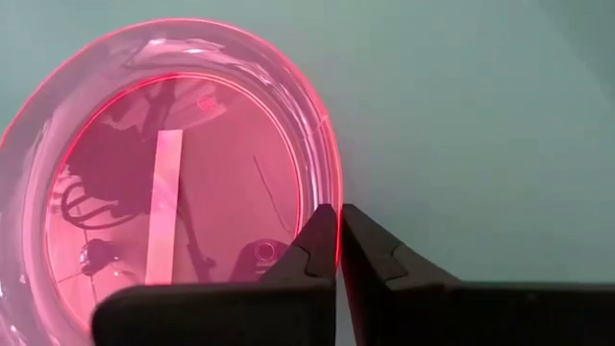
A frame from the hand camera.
Estimate depth: the point at (x=504, y=219).
Options: 11 centimetres | 16 centimetres
-> 11 centimetres
Estimate depth: the point at (x=486, y=112).
Options: 2 centimetres | 6 centimetres | 12 centimetres | 3 centimetres
-> 12 centimetres
Estimate depth: the point at (x=430, y=100).
Options: 13 centimetres | 19 centimetres | 29 centimetres
-> 13 centimetres
Estimate depth: the point at (x=30, y=89).
Options: 9 centimetres | 18 centimetres
-> 18 centimetres
